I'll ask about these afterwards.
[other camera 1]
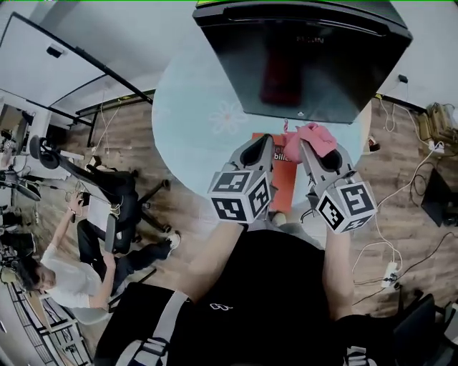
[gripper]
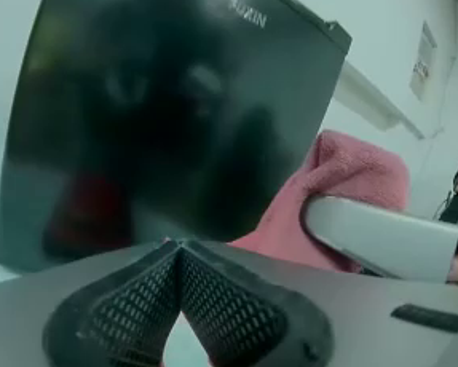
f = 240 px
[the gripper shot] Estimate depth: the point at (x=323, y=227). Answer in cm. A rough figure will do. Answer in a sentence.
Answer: The point at (x=323, y=227) sits about 12 centimeters away.
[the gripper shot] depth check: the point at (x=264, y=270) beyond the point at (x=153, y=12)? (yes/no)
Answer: No.
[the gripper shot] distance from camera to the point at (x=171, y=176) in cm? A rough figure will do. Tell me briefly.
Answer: About 28 centimeters from the camera.
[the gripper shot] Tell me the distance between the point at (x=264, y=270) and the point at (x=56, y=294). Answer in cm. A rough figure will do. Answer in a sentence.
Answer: It comes to 6 centimeters.
